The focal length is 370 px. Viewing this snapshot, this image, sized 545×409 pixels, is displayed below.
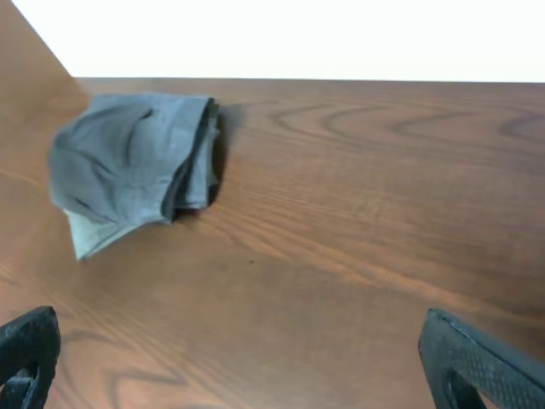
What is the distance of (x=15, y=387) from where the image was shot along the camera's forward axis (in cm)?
7.8

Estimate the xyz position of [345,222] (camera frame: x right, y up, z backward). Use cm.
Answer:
(9.2, -2.2, -48.1)

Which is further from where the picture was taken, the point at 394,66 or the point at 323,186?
the point at 394,66

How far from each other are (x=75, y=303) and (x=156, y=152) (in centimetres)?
25.5

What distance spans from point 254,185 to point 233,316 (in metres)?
0.202

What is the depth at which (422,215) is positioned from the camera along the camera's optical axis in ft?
1.500

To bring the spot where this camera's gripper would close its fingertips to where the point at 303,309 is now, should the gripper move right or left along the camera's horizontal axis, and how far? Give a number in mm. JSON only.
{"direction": "right", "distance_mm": 44}

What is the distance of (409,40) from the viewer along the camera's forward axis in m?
0.549

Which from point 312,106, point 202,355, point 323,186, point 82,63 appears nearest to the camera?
point 202,355

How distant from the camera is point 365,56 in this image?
59.8 cm

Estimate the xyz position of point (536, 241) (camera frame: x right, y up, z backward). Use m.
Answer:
(0.272, -0.038, -0.405)

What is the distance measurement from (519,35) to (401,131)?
6.90 inches

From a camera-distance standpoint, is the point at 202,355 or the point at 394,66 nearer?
the point at 202,355

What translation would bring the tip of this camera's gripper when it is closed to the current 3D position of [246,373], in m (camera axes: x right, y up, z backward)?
(-0.019, -0.150, -0.307)

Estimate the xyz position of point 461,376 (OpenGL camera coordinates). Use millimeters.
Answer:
(41, -38, -85)

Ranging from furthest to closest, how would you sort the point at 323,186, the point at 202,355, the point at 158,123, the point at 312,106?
the point at 312,106, the point at 158,123, the point at 323,186, the point at 202,355

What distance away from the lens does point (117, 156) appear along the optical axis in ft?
1.792

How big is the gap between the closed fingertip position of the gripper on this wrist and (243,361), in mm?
347

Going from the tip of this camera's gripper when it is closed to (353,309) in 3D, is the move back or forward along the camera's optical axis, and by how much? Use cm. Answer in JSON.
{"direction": "forward", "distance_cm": 31.8}

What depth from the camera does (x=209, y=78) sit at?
0.779 m

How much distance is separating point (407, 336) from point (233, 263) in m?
0.222

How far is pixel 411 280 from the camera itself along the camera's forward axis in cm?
41.6

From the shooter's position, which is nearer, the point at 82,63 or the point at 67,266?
the point at 67,266

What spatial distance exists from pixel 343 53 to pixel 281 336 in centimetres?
45.0

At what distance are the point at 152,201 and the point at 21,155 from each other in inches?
22.29

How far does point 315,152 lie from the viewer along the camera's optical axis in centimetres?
56.5

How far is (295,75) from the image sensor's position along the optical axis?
0.686 m
